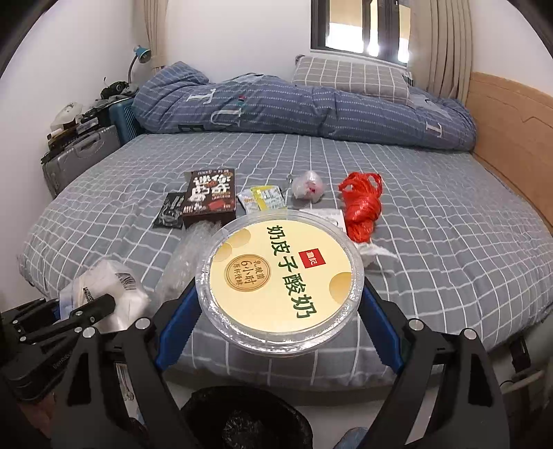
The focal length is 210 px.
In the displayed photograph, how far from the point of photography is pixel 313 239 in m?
0.119

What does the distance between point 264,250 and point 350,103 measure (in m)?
0.873

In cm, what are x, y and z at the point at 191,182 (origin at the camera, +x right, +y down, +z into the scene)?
(-17.4, -8.2, 38.3)

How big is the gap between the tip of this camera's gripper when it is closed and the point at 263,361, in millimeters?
137

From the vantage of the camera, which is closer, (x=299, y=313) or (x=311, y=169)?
(x=299, y=313)

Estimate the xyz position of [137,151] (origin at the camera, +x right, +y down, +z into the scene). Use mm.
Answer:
(-647, -330, 752)

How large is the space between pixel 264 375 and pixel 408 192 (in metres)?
0.510

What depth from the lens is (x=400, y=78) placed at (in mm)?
791

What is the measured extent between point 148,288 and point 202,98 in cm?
90.4

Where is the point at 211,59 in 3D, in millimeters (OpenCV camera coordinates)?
(-446, -1052, 993)

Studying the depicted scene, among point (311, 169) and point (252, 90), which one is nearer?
point (311, 169)

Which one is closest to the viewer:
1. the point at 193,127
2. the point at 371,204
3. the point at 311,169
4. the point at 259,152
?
the point at 371,204

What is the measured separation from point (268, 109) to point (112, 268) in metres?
0.818

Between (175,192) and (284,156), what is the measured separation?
354 millimetres

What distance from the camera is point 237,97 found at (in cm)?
79.0

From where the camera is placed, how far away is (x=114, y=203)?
40.6 cm

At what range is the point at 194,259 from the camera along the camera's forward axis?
24.6cm

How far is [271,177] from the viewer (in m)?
0.504

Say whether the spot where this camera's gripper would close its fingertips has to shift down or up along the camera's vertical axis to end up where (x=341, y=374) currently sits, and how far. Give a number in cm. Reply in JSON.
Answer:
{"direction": "down", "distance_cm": 13.6}

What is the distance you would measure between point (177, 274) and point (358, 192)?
31.2cm

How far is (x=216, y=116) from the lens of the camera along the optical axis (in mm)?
836

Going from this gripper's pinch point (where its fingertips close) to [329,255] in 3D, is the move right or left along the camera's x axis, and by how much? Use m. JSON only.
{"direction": "right", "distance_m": 0.024}

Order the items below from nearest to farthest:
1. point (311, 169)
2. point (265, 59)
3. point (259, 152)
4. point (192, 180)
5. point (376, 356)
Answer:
point (376, 356) → point (192, 180) → point (311, 169) → point (259, 152) → point (265, 59)

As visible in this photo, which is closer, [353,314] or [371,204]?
[353,314]

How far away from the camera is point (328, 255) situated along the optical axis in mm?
111

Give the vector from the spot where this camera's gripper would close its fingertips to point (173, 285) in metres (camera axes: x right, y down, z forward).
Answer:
(-0.129, 0.034, 0.093)

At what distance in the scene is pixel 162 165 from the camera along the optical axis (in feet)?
1.970
